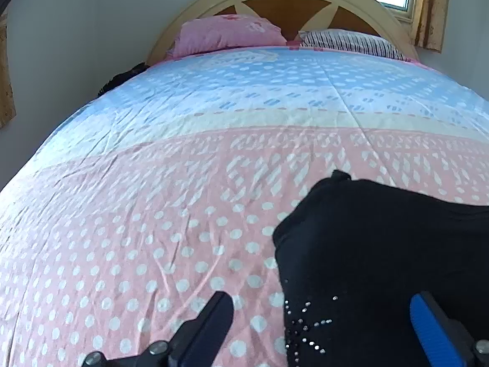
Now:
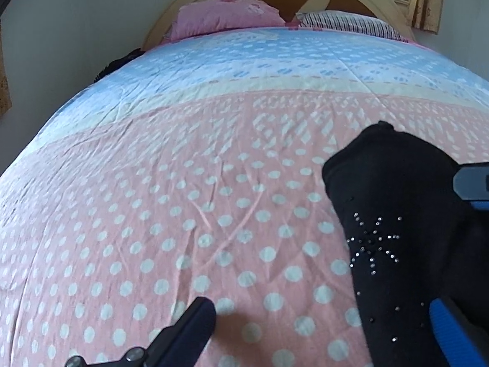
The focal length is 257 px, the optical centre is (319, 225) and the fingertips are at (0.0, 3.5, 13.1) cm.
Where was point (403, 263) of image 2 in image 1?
[330, 353]
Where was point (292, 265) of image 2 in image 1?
[238, 340]
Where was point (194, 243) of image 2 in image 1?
[154, 307]
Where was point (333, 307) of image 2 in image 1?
out of view
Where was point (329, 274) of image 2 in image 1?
[272, 351]
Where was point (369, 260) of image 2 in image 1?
[294, 353]
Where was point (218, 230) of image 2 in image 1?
[175, 295]
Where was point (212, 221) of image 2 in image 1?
[171, 285]
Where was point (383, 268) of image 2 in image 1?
[306, 363]
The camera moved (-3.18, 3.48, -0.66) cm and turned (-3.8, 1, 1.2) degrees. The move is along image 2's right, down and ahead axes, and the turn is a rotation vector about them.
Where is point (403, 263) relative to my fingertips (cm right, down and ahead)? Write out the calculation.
In image 1: (330, 353)
Lens distortion: too large to triangulate
Depth by eye ~ 11.2 cm
Right of the camera ~ 3.9 cm
Down from the camera ~ 1.7 cm
Offset = (right, down, depth) - fingertips = (3.9, 1.7, 11.2) - (0.0, 3.5, 13.1) = (3.9, -1.8, -1.9) cm
Between the fingers? no
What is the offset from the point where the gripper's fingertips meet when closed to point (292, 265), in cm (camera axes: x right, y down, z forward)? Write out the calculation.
In image 1: (238, 340)
Lens distortion: too large to triangulate
Depth by eye ~ 13.8 cm
Right of the camera = (x - centre x) * depth / focal length = (292 - 319) * 13.8 / 257 = -1.4 cm
Down from the camera = (y - centre y) * depth / focal length = (265 - 225) * 13.8 / 257 = 2.1 cm
Offset = (right, down, depth) - fingertips = (-1.4, 2.1, 13.8) - (0.0, 3.5, 13.1) = (-1.4, -1.4, 0.7) cm
Between the fingers? maybe
